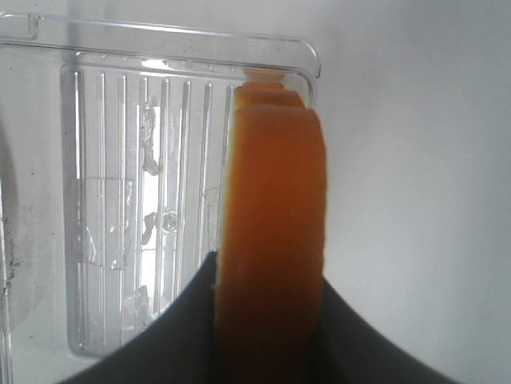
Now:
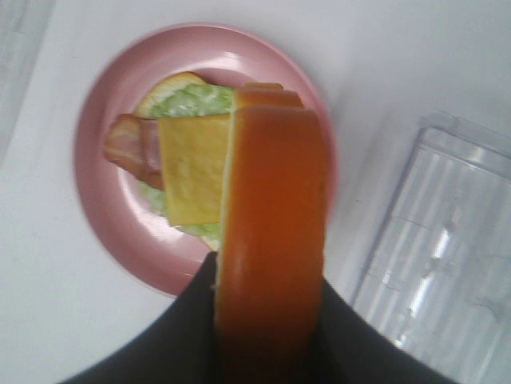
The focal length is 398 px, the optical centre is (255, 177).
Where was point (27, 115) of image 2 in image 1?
out of view
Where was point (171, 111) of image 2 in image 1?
out of view
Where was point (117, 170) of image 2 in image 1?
out of view
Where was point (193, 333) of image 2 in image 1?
on the gripper
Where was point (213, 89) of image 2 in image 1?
out of view
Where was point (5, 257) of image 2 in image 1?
out of view
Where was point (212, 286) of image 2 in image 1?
on the gripper
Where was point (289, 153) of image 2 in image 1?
moved
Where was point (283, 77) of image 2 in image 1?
out of view
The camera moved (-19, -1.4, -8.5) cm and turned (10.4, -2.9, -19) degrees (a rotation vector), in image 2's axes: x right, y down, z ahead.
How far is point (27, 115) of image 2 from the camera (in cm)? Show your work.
Same point in image 1: out of view, so can't triangulate
Depth by eye ≈ 35.2 cm
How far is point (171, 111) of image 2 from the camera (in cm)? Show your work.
Same point in image 1: out of view, so can't triangulate
Depth by eye ≈ 30.6 cm
